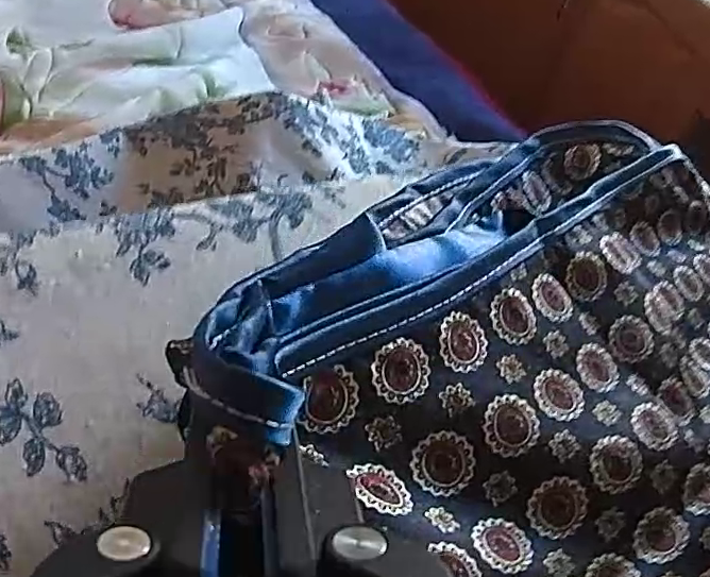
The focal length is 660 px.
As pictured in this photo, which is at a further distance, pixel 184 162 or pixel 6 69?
pixel 6 69

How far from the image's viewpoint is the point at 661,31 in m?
1.105

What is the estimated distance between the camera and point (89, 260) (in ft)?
0.566

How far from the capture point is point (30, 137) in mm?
541

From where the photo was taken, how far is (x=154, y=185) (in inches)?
20.34

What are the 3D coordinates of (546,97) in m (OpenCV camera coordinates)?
(0.433, -0.409, 1.352)

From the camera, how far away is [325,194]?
0.742 ft

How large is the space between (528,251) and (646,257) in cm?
6.0

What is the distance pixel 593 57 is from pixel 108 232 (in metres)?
1.284

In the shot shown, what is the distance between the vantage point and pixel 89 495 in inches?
5.27

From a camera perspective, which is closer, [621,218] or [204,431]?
[204,431]

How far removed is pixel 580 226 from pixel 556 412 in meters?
0.071

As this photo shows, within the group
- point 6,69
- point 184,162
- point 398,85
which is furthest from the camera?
point 398,85

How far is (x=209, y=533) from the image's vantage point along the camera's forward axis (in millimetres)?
82

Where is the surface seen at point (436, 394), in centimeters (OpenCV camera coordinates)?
(2.0, 2.6, 15.9)

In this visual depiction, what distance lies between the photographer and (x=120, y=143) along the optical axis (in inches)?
20.41

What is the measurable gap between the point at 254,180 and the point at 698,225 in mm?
344
